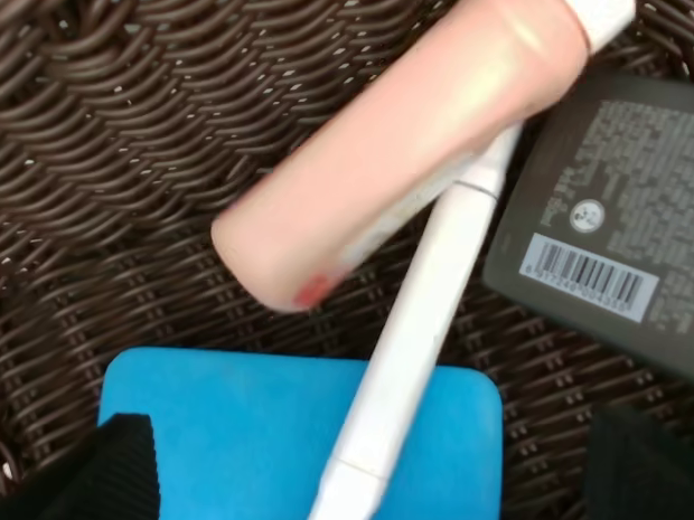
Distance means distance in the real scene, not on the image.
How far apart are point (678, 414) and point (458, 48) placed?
0.412ft

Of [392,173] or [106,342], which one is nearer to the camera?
[392,173]

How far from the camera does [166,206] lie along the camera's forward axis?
0.643 feet

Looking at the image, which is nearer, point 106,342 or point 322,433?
point 322,433

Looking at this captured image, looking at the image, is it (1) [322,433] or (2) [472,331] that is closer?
(1) [322,433]

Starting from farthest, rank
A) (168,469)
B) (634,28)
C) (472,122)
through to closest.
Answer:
(634,28), (168,469), (472,122)

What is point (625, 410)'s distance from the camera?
115 millimetres

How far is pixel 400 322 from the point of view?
0.543 feet

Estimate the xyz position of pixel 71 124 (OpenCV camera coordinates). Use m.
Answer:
(-0.063, -0.031, 0.158)

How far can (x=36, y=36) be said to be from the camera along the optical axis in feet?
0.438

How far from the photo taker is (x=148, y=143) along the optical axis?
0.571 feet

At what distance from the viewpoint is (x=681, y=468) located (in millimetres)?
95

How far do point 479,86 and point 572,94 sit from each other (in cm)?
4.3

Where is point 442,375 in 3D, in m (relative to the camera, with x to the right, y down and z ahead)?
(0.025, 0.030, 0.175)

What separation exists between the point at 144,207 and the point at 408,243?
0.077 m

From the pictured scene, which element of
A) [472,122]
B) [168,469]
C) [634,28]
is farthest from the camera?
[634,28]

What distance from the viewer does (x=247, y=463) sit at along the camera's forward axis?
172 mm

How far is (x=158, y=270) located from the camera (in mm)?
203

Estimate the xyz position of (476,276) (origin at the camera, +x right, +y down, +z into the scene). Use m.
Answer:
(0.037, 0.005, 0.196)

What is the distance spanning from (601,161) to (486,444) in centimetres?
7.6

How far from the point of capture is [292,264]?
0.144m

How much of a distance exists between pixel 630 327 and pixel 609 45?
0.092 metres

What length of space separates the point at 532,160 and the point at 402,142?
0.048 m
